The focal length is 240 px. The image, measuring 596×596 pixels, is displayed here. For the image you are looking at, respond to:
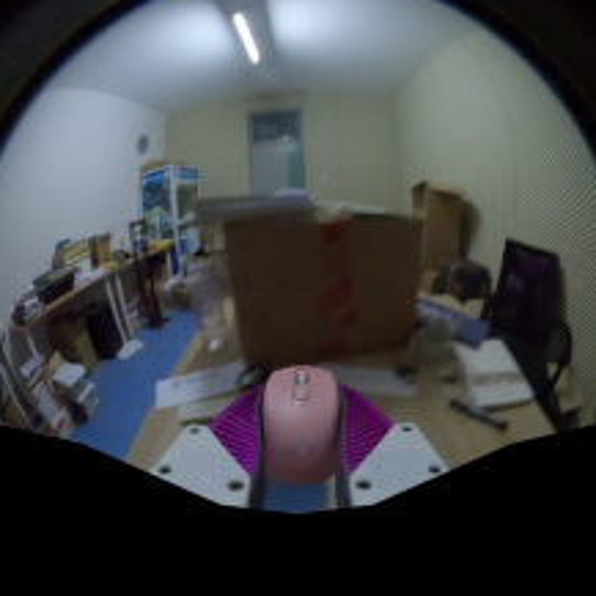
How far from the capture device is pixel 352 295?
0.477m

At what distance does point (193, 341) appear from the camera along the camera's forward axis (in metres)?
0.629

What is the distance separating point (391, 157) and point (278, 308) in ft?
12.527

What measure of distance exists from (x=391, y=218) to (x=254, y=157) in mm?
3611

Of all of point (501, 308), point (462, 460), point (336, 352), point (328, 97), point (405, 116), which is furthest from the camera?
point (328, 97)

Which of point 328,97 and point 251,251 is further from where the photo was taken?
point 328,97

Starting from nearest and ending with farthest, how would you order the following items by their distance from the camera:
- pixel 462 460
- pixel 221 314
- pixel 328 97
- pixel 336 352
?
pixel 462 460 < pixel 336 352 < pixel 221 314 < pixel 328 97

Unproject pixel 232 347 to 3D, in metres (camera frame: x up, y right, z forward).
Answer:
(-0.129, -0.171, 0.602)

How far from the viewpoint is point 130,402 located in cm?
117.0

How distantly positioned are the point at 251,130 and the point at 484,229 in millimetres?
3520

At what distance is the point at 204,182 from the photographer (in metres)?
3.427

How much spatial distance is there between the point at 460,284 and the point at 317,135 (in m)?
3.034

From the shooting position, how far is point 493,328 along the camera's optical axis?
102.2 cm

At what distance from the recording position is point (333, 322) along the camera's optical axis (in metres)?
0.495

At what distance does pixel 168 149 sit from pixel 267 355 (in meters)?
4.449

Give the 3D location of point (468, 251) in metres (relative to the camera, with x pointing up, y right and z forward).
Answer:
(0.441, 1.623, 1.831)

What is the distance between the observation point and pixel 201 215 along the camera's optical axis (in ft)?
1.399

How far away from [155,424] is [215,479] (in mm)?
408

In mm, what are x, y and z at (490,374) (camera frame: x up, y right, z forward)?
(-170, 422, 374)

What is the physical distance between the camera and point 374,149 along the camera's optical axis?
122.69 inches

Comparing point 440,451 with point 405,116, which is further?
point 405,116

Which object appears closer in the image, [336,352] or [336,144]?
[336,352]

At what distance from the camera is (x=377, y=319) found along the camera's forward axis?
0.511 meters
